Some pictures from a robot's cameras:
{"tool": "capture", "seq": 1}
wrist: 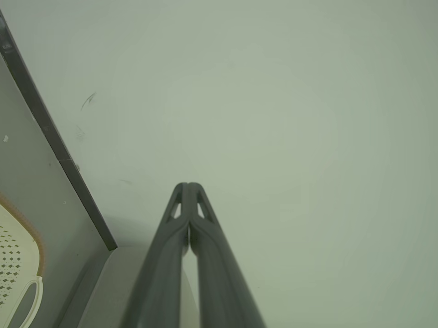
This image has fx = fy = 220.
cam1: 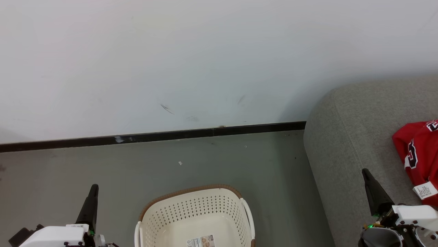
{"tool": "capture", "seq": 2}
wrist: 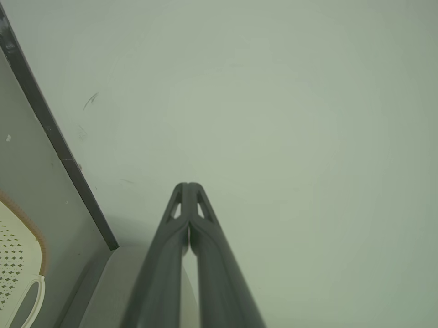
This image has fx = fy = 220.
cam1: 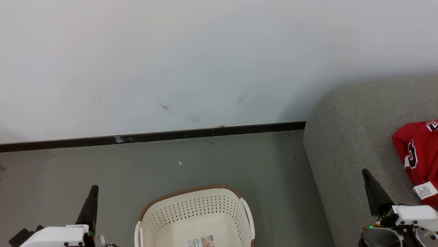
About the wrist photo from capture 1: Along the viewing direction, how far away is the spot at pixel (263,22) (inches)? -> 17.0
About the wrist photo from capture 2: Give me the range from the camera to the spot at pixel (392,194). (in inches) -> 25.8
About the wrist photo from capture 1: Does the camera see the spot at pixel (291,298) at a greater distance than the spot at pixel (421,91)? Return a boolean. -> true
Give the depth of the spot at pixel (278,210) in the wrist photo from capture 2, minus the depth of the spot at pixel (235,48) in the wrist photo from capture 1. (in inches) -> 9.6
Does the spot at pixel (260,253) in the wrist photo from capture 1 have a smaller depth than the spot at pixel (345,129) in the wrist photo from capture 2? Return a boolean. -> false
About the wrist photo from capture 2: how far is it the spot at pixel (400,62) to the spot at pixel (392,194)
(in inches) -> 14.1
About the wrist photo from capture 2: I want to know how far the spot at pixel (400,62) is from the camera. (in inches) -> 18.5
